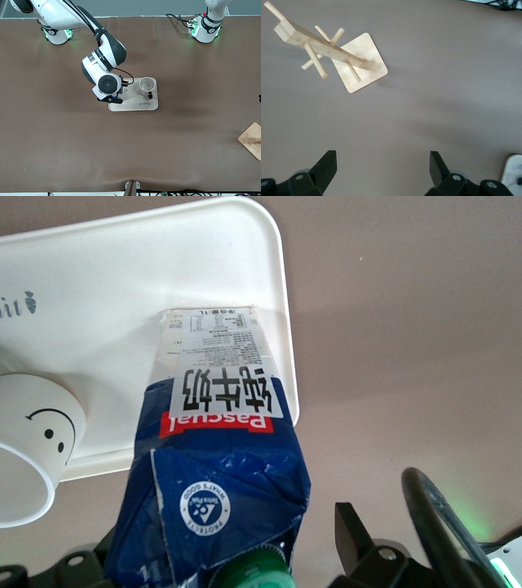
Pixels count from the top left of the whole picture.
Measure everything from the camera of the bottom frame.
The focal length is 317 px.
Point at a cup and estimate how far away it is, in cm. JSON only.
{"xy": [32, 441], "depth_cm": 21.9}
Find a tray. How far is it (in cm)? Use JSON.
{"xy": [122, 286], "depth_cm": 23.9}
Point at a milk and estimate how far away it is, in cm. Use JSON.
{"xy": [217, 441], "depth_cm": 11.6}
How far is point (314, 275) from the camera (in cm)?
25.5
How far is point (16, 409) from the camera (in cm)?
22.9
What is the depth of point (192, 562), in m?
0.09
